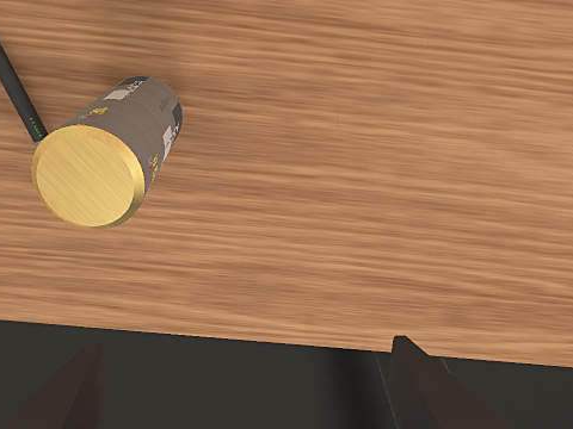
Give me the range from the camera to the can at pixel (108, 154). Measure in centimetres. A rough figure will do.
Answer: 21 cm
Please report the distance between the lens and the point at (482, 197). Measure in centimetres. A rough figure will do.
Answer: 38 cm
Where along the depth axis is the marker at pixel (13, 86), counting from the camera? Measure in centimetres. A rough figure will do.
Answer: 32 cm
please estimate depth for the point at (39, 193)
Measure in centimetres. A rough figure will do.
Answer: 22 cm
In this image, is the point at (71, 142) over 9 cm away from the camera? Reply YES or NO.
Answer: YES
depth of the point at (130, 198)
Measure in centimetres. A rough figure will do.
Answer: 22 cm
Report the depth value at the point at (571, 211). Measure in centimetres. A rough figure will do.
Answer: 39 cm
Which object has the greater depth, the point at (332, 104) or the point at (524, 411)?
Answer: the point at (524, 411)
